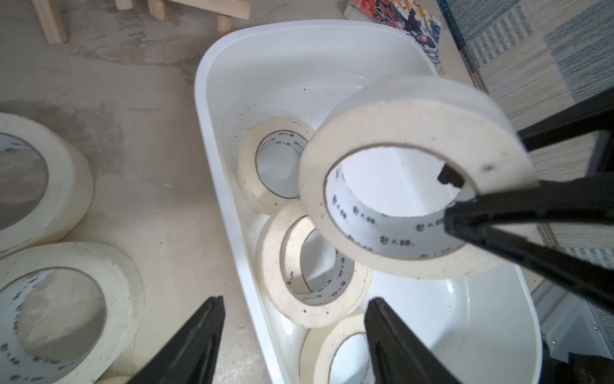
I wonder if the spot at column 541, row 255 is further away from the camera than the spot at column 122, row 317.
Answer: no
How far is the spot at column 310, row 55 located from the spot at column 142, row 361 in inches?
Answer: They're about 14.0 in apart.
camera to the spot at column 193, row 324 distance pls
Report lengths in inches.
Answer: Close to 3.0 in.
What distance is there between the spot at column 306, row 44 and the spot at column 193, row 324 in inches?
Answer: Close to 10.5 in.
Where along the depth axis is the spot at column 306, row 44, counting from the camera in inches?
Answer: Depth: 9.7 in.
Find the distance between the spot at column 310, row 55 and the camera. Report lengths in inches.
Answer: That's 10.4 in.
Give the depth of the spot at column 142, row 361 relative to the camera. Report lengths in inches.
Answer: The depth is 8.2 in.
The spot at column 450, row 252 is how far from the camera in inches?
Answer: Somewhere near 5.1 in.
